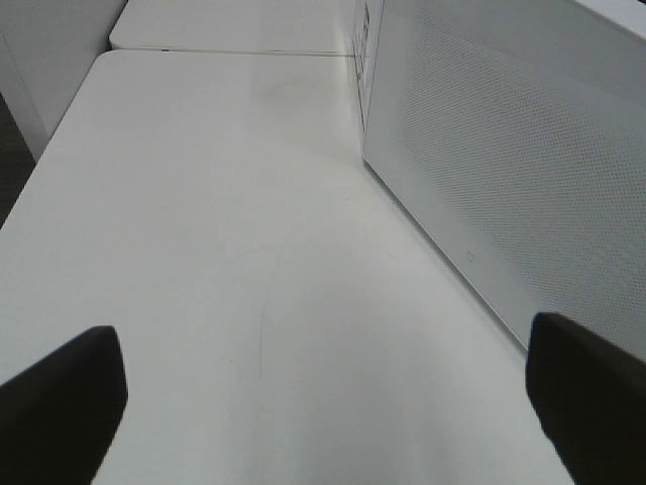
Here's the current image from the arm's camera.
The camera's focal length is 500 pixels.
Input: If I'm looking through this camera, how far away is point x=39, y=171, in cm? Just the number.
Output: 52.4
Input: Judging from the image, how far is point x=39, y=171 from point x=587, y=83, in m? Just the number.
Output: 0.505
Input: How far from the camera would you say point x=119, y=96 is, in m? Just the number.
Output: 0.621
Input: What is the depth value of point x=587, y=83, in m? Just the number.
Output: 0.267
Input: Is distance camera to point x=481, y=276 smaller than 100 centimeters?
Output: Yes.
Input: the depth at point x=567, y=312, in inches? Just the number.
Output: 13.2
